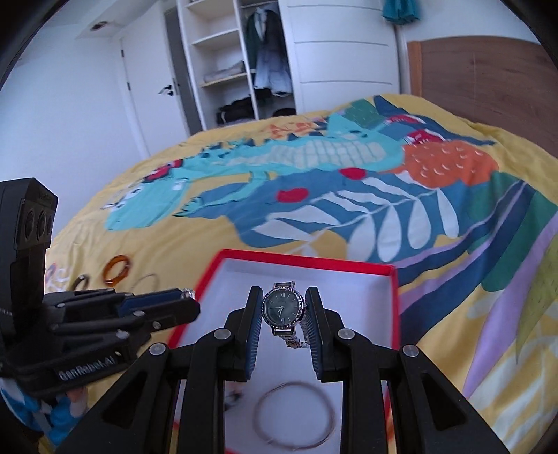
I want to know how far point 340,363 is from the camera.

About 2.6 in

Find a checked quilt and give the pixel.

I can't see the checked quilt here.

